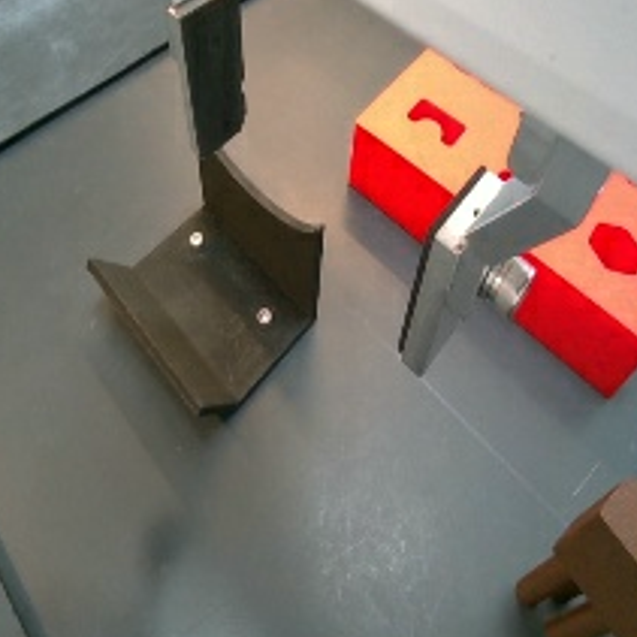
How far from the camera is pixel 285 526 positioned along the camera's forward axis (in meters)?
0.28

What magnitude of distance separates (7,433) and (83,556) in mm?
85

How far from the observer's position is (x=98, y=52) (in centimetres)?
43.9

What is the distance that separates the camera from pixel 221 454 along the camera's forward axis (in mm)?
296

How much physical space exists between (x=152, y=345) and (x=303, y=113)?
24.4 cm

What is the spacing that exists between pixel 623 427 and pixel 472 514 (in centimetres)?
12.0

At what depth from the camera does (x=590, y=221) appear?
1.100 feet

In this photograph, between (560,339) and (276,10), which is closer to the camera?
(560,339)

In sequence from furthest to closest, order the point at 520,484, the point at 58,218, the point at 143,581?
1. the point at 58,218
2. the point at 520,484
3. the point at 143,581

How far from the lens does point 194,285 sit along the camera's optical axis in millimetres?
343

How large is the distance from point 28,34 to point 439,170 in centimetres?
37.4

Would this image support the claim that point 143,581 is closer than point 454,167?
Yes

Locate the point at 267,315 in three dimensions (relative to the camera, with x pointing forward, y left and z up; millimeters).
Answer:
(331, 36, 2)

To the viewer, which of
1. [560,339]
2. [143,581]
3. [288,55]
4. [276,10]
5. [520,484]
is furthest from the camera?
[276,10]

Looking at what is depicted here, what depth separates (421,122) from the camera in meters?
0.37

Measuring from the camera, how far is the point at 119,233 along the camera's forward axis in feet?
1.21

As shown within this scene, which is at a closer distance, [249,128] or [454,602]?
[454,602]

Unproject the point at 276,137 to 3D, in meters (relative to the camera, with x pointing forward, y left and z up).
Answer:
(0.429, 0.039, 0.125)

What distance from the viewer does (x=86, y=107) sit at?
16.98 inches

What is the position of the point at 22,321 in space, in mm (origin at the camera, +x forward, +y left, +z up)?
(326, 215, -2)

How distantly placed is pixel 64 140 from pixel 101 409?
21.7 centimetres

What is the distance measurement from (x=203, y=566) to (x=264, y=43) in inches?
15.55

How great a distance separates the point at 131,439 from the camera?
295mm
